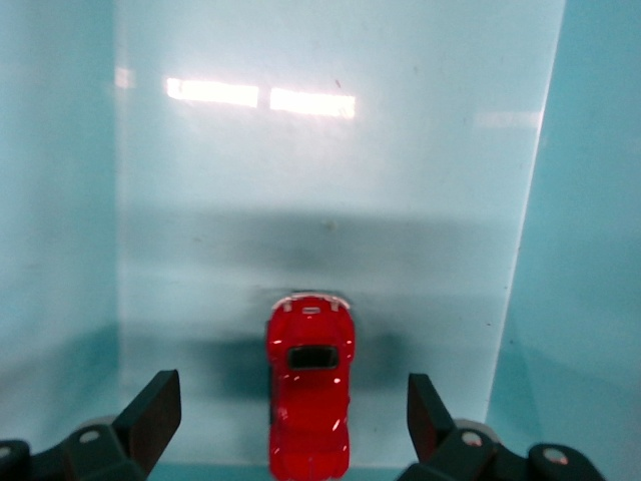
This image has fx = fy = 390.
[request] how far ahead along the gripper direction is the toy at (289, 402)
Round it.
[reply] Still 0.02 meters.
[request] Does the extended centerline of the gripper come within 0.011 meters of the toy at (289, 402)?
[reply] no
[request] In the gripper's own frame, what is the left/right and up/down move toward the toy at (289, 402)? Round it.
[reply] Move the gripper 0.01 meters left and 0.02 meters down.
